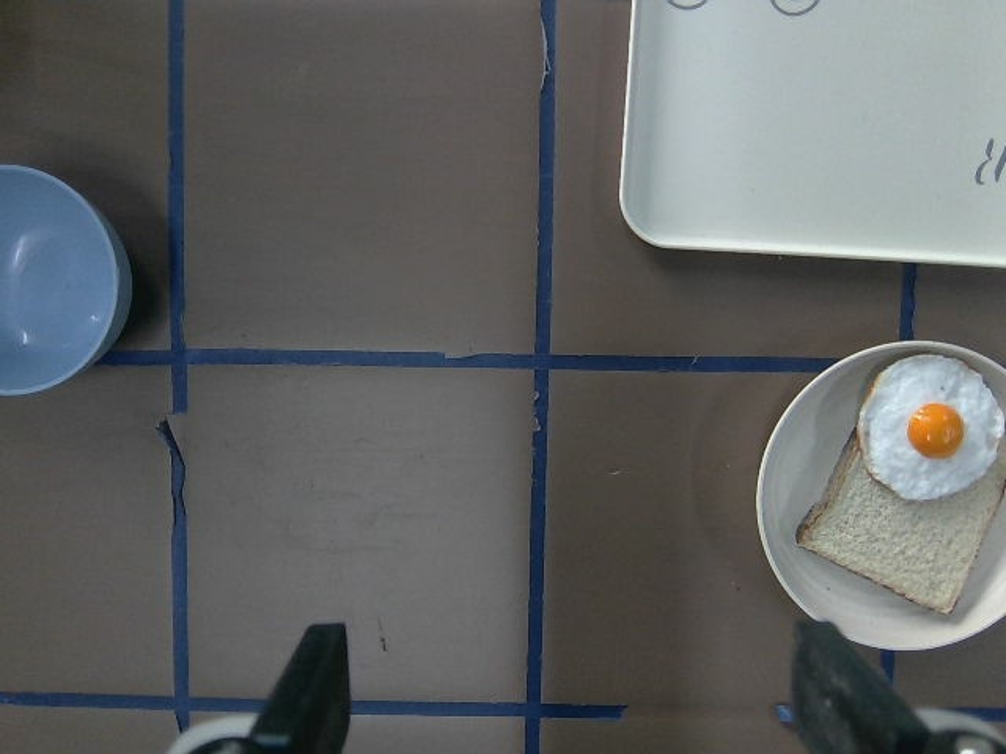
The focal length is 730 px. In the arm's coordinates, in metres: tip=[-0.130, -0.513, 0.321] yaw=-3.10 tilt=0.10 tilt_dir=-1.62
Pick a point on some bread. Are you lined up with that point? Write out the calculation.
Bread: at (917, 549)
Spot straight below the gripper: (526, 457)
Gap right in the picture ≈ 0.251 m
Gap up in the picture ≈ -0.061 m
Picture right, in the arm's axes = (cos(yaw), sin(yaw)) = (cos(-3.10), sin(-3.10)) = (-0.999, -0.042)
Picture up, in the arm's axes = (-sin(yaw), cos(yaw)) = (0.042, -0.999)
Move = gap right × picture right + gap up × picture up = 0.251 × (-0.999, -0.042) + (-0.061) × (0.042, -0.999) = (-0.253, 0.050) m
Goal = tip + move = (-0.130, -0.513) + (-0.253, 0.050) = (-0.383, -0.463) m
Distance to move = √((-0.253)² + 0.050²) = 0.258 m
Lined up (within 0.02 m)? 0.258 ≥ 0.02, so no
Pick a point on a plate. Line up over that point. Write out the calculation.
Plate: at (877, 619)
Spot straight below the gripper: (526, 457)
Gap right in the picture ≈ 0.229 m
Gap up in the picture ≈ -0.110 m
Picture right, in the arm's axes = (cos(yaw), sin(yaw)) = (cos(-3.10), sin(-3.10)) = (-0.999, -0.042)
Picture up, in the arm's axes = (-sin(yaw), cos(yaw)) = (0.042, -0.999)
Move = gap right × picture right + gap up × picture up = 0.229 × (-0.999, -0.042) + (-0.110) × (0.042, -0.999) = (-0.233, 0.100) m
Goal = tip + move = (-0.130, -0.513) + (-0.233, 0.100) = (-0.363, -0.413) m
Distance to move = √((-0.233)² + 0.100²) = 0.254 m
Lined up already (within 0.02 m)? 0.254 ≥ 0.02, so no
